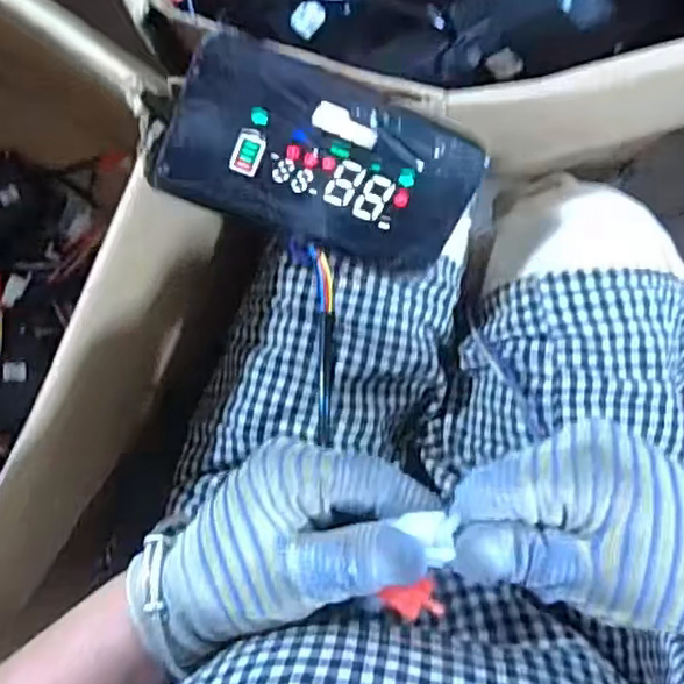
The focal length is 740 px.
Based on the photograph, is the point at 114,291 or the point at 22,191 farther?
the point at 22,191

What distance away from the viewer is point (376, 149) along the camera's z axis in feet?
1.26

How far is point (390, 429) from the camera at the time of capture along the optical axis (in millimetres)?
469

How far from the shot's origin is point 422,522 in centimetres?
30.4

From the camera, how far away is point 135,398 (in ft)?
1.62

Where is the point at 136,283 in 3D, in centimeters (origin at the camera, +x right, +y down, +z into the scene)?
(-11.8, -3.4, 42.5)

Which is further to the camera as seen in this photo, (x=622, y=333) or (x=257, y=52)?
(x=622, y=333)

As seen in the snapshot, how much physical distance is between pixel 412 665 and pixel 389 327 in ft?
0.66

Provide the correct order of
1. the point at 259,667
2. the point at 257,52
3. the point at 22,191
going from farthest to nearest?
1. the point at 22,191
2. the point at 257,52
3. the point at 259,667

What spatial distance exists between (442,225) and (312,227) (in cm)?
7.2

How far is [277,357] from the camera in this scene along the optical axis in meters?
0.45

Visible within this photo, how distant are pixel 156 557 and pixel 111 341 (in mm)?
151

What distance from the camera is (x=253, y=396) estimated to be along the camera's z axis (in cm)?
45.5

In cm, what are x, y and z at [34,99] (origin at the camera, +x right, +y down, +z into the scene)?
(-39.1, -30.9, 92.8)

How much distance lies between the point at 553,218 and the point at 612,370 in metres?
0.10

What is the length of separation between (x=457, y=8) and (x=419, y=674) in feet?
1.15

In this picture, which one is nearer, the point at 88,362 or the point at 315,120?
the point at 315,120

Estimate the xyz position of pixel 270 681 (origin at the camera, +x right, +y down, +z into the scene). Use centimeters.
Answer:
(-2.7, 12.7, 28.2)

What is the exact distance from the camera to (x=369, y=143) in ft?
1.26

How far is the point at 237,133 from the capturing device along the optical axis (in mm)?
375

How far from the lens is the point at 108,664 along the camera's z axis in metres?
0.33

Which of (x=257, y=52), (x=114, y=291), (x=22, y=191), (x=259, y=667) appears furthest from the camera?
(x=22, y=191)

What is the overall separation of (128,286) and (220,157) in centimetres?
9.5
